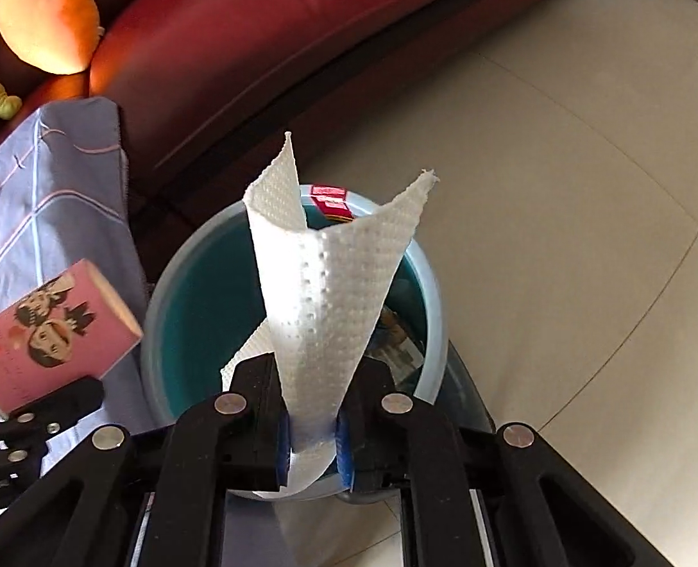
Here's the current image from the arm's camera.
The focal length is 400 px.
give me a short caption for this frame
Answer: Gripper holding a paper towel over a bin
Need the closer of the spot at pixel (x=240, y=47) and the white paper towel at pixel (x=328, y=292) to the camera.
Answer: the white paper towel at pixel (x=328, y=292)
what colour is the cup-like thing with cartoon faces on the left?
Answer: Pink
What's the distance between the spot at pixel (x=367, y=244) and the white paper towel at pixel (x=328, y=292)?
Answer: approximately 0.011 m
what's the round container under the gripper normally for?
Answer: It's for holding rubbish until it's emptied.
What's the camera depth reading for the teal bin at pixel (x=179, y=292)?
Answer: approximately 0.315 m
